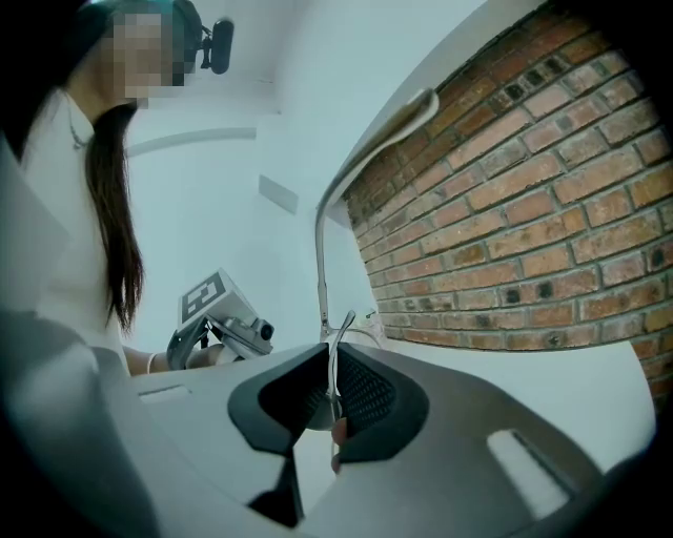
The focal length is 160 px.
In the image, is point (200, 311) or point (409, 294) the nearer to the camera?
point (200, 311)

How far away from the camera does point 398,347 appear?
1.845 feet

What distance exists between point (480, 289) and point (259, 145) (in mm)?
1145

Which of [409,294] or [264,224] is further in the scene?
[264,224]

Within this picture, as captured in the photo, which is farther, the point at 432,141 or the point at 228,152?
the point at 228,152

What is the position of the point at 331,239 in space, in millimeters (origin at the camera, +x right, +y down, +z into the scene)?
(-26, -130, 718)

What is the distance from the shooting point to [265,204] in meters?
0.653

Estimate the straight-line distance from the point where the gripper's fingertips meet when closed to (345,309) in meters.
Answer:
0.578

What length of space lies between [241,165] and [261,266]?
542 mm

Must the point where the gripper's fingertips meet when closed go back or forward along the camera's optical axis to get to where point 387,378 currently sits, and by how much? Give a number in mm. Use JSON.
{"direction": "back", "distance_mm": 45}

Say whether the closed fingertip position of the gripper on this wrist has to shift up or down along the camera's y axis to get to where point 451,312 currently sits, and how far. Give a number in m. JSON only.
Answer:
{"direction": "down", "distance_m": 0.080}

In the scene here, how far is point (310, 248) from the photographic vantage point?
67.8 cm

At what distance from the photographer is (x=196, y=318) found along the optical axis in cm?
10.8

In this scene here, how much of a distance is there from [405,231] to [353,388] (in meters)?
0.508

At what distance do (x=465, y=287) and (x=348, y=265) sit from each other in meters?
0.468

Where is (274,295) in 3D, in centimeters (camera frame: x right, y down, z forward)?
(-24.5, 11.2, 59.2)

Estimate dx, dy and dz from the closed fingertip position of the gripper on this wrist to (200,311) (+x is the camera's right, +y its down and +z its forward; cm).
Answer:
(-11.5, -1.4, 0.6)

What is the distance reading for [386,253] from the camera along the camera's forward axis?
0.595m

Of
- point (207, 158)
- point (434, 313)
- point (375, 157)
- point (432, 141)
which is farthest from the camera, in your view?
point (207, 158)

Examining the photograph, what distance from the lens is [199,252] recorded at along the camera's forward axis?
1.690 ft

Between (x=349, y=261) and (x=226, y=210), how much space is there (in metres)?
0.596

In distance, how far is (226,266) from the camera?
54.8 cm

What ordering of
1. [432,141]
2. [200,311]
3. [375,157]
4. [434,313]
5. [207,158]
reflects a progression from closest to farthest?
[200,311] → [432,141] → [434,313] → [375,157] → [207,158]

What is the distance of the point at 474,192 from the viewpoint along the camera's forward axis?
289mm

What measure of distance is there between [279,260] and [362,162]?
48.4cm

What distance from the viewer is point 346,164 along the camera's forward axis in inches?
18.44

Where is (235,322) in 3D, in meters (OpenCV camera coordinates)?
(-0.099, 0.053, 0.134)
